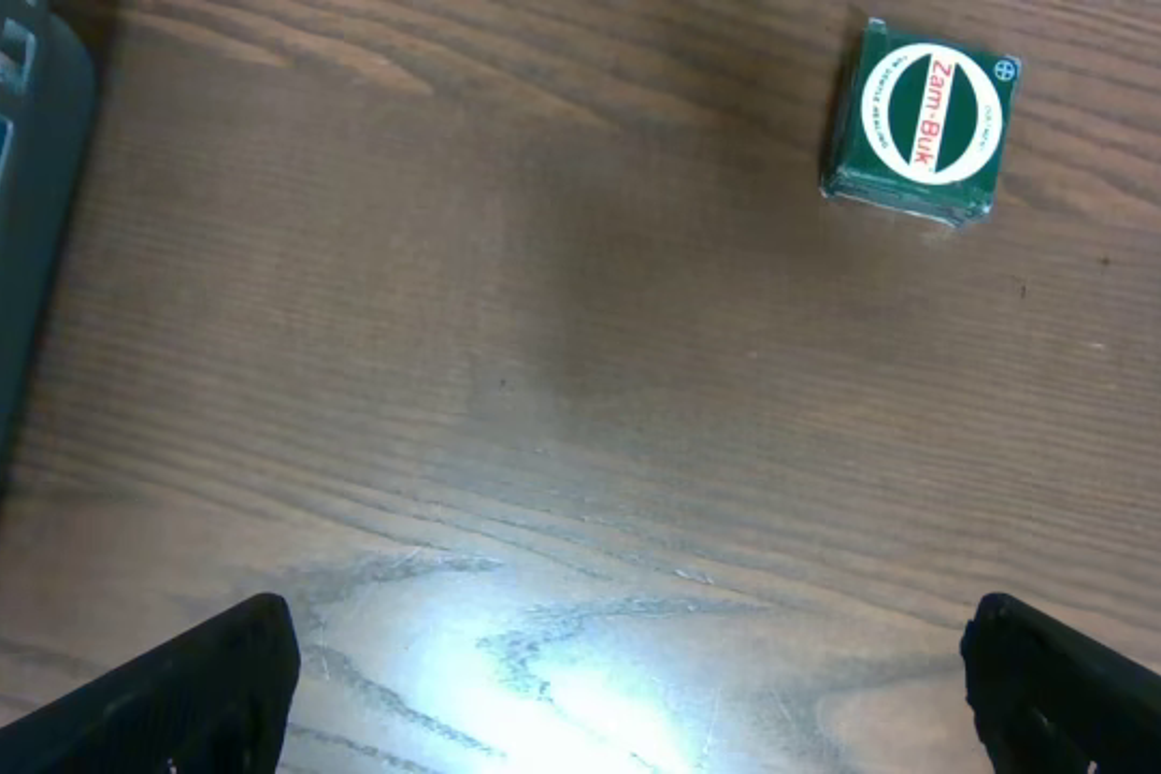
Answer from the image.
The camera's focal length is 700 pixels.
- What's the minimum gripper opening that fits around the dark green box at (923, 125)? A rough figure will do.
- approx. 6 centimeters
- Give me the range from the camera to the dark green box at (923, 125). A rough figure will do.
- approx. 27 centimeters
